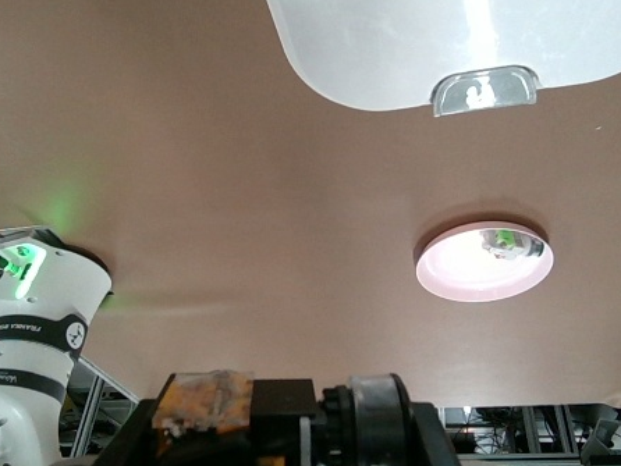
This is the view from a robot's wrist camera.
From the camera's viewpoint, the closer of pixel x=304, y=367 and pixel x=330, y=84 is pixel x=330, y=84.
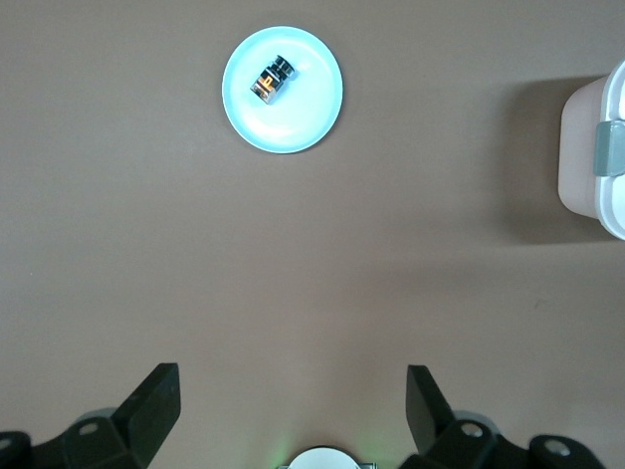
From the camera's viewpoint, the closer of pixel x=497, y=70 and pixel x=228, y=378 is pixel x=497, y=70.
